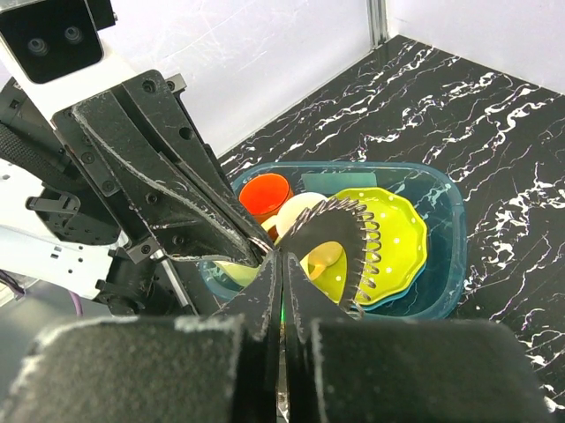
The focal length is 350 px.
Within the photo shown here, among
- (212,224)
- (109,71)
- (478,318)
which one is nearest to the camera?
(212,224)

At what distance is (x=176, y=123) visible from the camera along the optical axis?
18.7cm

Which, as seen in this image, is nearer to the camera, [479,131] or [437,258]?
[437,258]

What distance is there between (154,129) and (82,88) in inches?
1.97

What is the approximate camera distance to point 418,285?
0.489 m

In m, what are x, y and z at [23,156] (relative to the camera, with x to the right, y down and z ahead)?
(-0.192, -0.043, 0.250)

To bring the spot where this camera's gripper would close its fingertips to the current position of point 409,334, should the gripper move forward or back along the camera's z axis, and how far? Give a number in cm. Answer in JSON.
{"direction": "back", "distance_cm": 11.5}

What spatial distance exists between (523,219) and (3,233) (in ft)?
2.265

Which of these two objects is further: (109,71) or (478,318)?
(478,318)

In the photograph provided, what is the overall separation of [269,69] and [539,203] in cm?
59.0

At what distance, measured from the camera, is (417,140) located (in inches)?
25.31

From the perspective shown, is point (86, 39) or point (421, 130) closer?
point (86, 39)

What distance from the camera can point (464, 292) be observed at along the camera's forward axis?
47.0 centimetres

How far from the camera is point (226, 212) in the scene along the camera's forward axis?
0.168 meters

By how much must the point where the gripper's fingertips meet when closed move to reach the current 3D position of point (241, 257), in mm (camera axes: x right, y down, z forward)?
(-20, 1, 17)

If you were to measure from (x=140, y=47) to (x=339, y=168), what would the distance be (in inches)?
16.56

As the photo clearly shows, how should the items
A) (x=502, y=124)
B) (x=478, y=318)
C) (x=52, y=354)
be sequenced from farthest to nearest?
(x=502, y=124)
(x=478, y=318)
(x=52, y=354)

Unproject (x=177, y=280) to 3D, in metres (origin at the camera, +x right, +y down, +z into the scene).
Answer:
(-0.192, 0.116, 0.612)

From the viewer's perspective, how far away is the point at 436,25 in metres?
0.747

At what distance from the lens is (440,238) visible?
52.1 cm

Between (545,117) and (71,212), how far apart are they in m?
0.720

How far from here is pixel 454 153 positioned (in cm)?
60.4

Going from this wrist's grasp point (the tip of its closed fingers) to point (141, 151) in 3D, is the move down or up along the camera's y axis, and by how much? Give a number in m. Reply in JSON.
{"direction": "up", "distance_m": 0.052}

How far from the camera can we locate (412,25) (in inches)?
31.49

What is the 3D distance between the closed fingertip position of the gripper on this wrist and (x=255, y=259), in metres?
0.018

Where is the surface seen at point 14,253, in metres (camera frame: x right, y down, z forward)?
(-0.326, 0.046, 0.411)

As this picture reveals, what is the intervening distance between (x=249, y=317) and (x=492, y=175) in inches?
23.43
